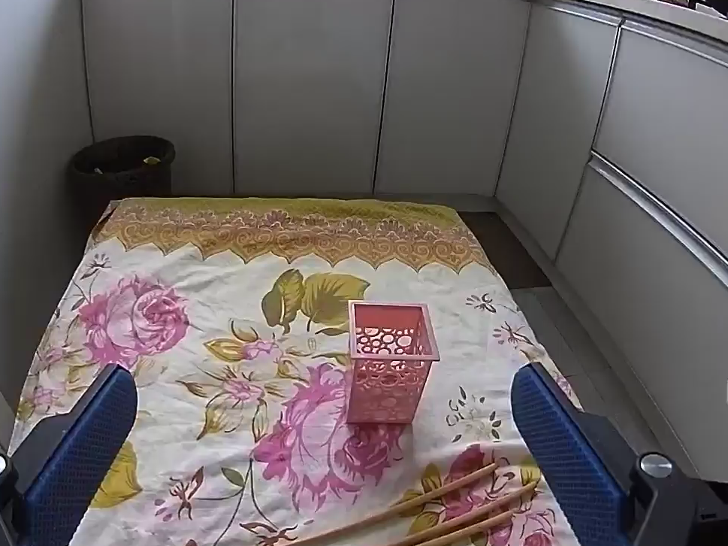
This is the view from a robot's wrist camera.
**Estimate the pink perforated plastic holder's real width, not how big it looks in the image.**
approximately 2.8 in

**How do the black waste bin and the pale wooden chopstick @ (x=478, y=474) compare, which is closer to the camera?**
the pale wooden chopstick

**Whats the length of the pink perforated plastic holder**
approximately 4.7 in

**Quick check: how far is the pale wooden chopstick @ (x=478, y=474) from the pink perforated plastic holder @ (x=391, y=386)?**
approximately 4.8 in

